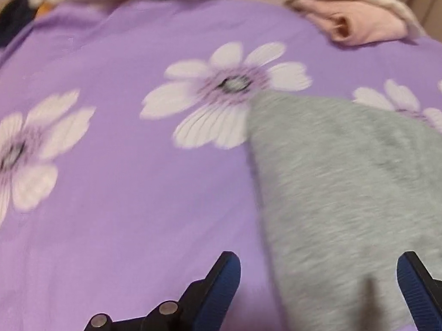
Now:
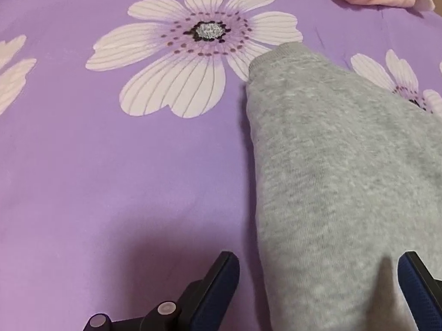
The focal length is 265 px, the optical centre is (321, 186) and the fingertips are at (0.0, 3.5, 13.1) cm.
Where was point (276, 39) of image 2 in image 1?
[290, 84]
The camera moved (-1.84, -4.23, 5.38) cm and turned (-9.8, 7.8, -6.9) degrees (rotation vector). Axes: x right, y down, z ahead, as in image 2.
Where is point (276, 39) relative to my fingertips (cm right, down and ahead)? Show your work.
Same point in image 1: (290, 84)
Lens distortion: too large to triangulate
Depth by eye ≈ 27.4 cm
Right of the camera ≈ -5.3 cm
Down from the camera ≈ -17.4 cm
From the fingertips = (right, down, depth) − fingertips = (-5.3, -17.4, 27.4) − (0.0, 3.5, 13.1) = (-5.3, -20.9, 14.3) cm
If I closed now, would that point be between the fingertips? no
